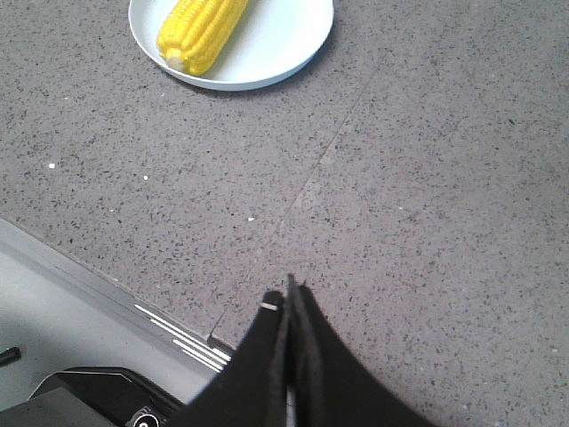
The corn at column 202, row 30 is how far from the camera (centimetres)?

34.7 cm or so.

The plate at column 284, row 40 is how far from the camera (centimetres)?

40.6 cm or so.

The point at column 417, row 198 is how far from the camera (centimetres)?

33.5 cm or so.

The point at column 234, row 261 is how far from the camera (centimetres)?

30.7 cm or so.

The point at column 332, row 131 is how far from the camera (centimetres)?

36.2 cm or so.

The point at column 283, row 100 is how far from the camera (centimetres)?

37.6 cm or so.

